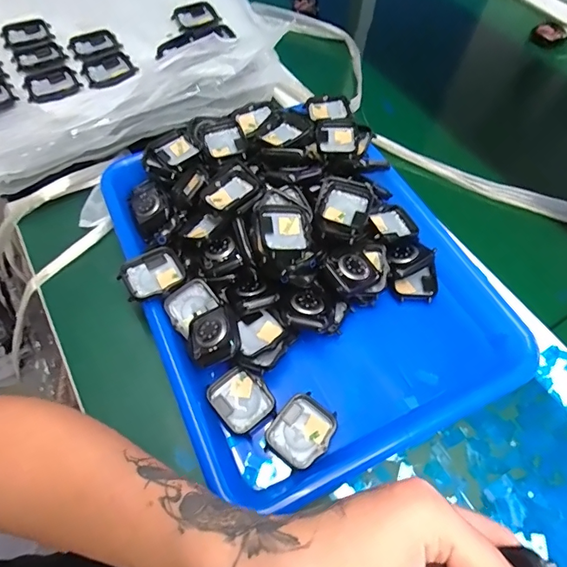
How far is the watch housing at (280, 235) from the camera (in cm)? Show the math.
Opposite edges: (284, 205), (284, 266)
Real size ≈ 4.7 cm
Size in pixels = 266 - 205 = 61 px
Focal length ≈ 430 px
Distance = focal length × real size / size in pixels = 430 × 4.7 / 61 = 33.1 cm
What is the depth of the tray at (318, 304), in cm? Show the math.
Opposite edges: (208, 116), (390, 457)
Real size ≈ 31.6 cm
Size in pixels = √((390 - 208)² + (457 - 116)²) = 387 px
Distance = focal length × real size / size in pixels = 430 × 31.6 / 387 = 35.1 cm
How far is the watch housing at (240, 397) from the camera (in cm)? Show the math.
Opposite edges: (222, 375), (259, 422)
Real size ≈ 4.3 cm
Size in pixels = √((259 - 222)² + (422 - 375)²) = 60 px
Distance = focal length × real size / size in pixels = 430 × 4.3 / 60 = 30.8 cm
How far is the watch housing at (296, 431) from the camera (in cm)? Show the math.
Opposite edges: (322, 406), (281, 458)
Real size ≈ 4.6 cm
Size in pixels = √((322 - 281)² + (458 - 406)²) = 66 px
Distance = focal length × real size / size in pixels = 430 × 4.6 / 66 = 30.0 cm
